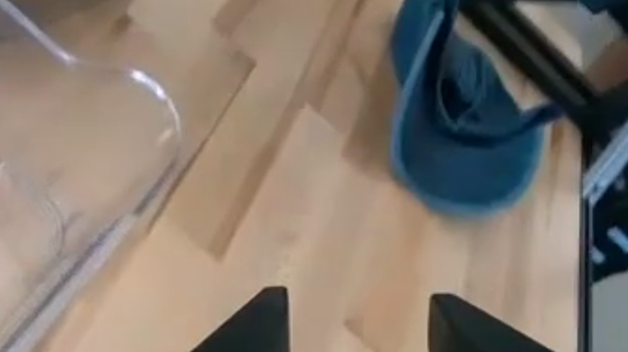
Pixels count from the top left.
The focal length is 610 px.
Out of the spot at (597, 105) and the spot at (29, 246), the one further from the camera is the spot at (597, 105).
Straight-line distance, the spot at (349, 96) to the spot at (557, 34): 30.7 centimeters.
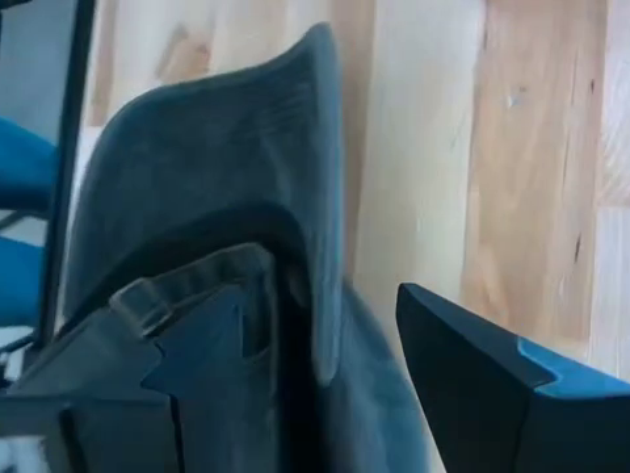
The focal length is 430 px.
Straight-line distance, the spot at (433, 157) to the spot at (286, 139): 6.4 centimeters.
